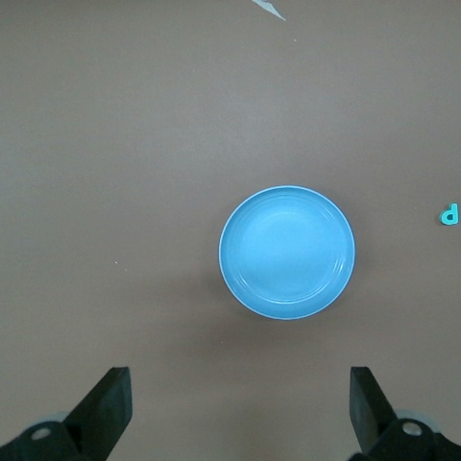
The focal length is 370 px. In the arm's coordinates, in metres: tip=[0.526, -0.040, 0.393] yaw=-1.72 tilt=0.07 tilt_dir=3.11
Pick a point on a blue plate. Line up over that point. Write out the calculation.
Blue plate: at (286, 240)
Going straight down, the gripper lands at: (256, 234)
Error right in the picture ≈ 0.045 m
Error up in the picture ≈ -0.010 m
Picture right, in the arm's axes = (cos(yaw), sin(yaw)) = (cos(-1.72), sin(-1.72)) = (-0.149, -0.989)
Picture up, in the arm's axes = (-sin(yaw), cos(yaw)) = (0.989, -0.149)
Move = error right × picture right + error up × picture up = 0.045 × (-0.149, -0.989) + (-0.010) × (0.989, -0.149) = (-0.017, -0.043) m
Goal = tip + move = (0.526, -0.040) + (-0.017, -0.043) = (0.509, -0.083) m
Length of the move = √((-0.017)² + (-0.043)²) = 0.046 m
Lined up to begin with (within 0.02 m)? 0.046 ≥ 0.02, so no
